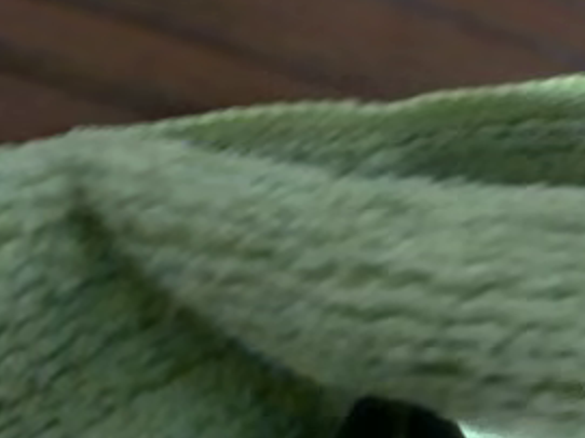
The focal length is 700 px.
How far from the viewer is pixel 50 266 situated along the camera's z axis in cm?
8.0

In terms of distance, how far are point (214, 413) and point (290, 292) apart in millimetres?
21

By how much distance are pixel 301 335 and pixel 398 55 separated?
0.06 meters

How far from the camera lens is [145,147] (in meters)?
0.08

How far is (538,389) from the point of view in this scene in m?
0.07

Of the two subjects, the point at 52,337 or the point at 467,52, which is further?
the point at 467,52

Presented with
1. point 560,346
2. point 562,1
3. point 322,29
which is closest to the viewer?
point 560,346

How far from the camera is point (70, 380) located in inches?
3.28

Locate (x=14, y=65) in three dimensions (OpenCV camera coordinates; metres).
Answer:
(-0.032, -0.018, 0.086)

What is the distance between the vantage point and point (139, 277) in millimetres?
85

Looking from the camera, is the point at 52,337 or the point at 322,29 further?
the point at 322,29

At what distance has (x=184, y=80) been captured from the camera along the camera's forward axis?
0.10 m

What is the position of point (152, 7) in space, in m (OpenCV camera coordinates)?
(-0.018, -0.028, 0.093)

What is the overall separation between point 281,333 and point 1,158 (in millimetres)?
36

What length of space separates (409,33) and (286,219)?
0.05 meters

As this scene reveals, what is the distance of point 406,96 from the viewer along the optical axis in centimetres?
11.8

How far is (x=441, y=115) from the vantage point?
0.10 m

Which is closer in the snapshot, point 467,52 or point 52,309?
point 52,309

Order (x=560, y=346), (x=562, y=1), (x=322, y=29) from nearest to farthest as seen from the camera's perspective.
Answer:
(x=560, y=346) → (x=322, y=29) → (x=562, y=1)

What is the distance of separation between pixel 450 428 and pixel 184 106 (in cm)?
5.4

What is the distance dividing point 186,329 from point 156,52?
0.04 m

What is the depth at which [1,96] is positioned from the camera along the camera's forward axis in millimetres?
86

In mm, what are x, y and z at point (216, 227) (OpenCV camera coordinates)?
(-8, 1, 80)
